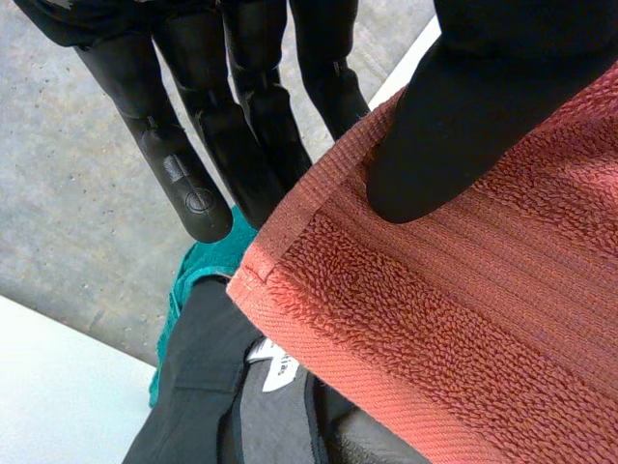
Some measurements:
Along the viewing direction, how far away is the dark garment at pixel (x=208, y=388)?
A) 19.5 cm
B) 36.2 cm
A)
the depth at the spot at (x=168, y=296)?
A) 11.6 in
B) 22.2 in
B)
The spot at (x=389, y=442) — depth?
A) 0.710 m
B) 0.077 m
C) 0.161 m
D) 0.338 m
C)
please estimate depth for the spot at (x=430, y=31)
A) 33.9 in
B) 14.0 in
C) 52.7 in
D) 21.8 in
D)
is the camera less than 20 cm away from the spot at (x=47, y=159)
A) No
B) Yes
A)
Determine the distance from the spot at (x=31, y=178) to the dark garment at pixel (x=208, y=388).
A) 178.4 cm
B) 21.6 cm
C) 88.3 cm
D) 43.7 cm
D)
